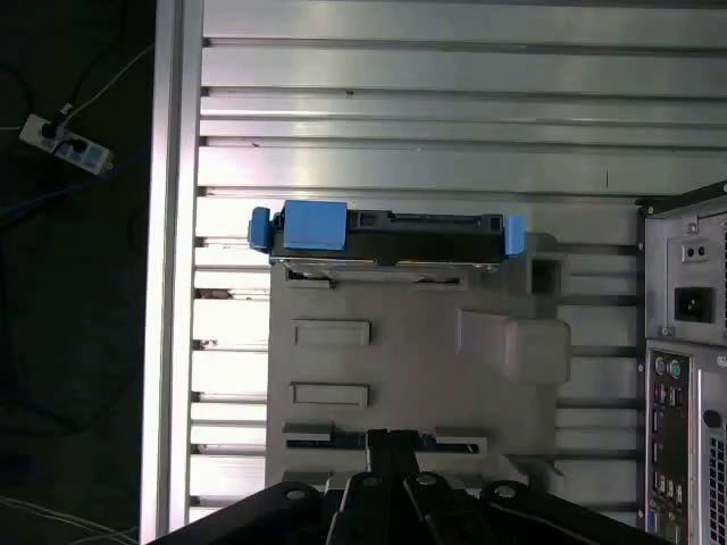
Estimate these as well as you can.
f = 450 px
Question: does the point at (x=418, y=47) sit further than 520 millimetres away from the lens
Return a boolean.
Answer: false

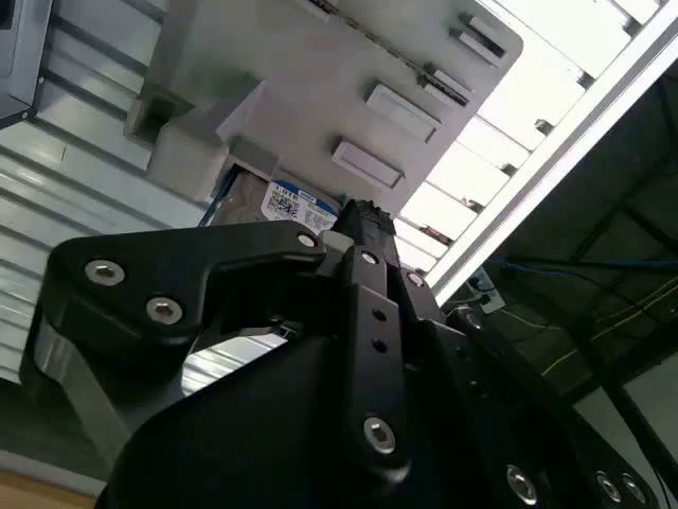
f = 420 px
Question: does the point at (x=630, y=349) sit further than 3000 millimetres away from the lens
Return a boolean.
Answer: false

